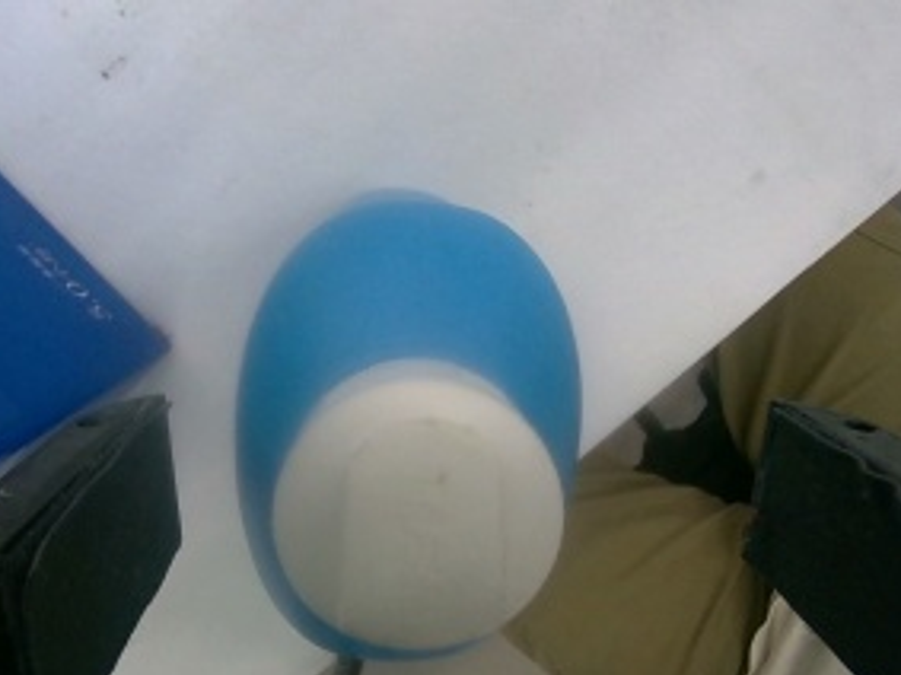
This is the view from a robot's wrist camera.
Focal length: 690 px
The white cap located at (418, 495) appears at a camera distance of 6.7 centimeters.
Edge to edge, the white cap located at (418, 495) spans 3.1 centimeters.
